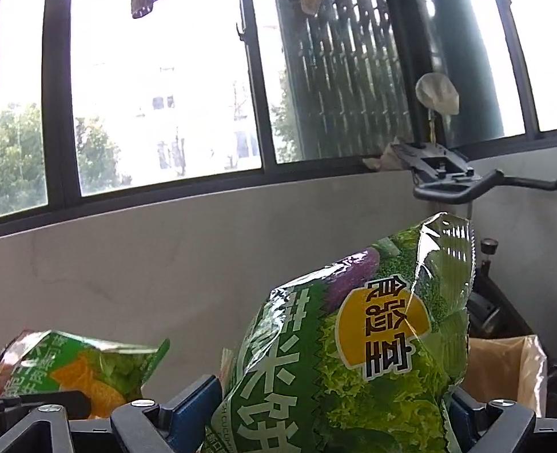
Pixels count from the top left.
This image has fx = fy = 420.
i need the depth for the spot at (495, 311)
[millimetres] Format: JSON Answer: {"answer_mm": 1112}
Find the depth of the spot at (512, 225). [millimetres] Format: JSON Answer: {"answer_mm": 1334}
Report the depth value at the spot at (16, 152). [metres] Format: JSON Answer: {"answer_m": 1.293}
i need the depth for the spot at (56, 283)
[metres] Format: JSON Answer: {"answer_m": 1.175}
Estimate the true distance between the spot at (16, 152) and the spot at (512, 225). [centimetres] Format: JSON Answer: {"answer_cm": 175.0}
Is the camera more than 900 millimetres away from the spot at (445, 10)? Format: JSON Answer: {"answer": true}
